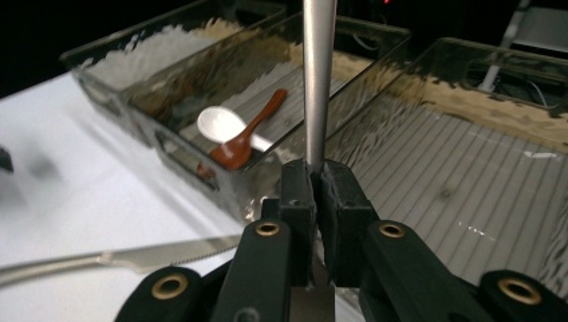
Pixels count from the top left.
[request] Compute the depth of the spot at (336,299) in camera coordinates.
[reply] 19.8 cm
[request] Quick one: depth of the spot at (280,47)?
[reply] 40.9 cm
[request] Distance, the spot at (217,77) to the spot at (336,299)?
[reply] 27.5 cm
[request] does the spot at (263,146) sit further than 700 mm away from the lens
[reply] No
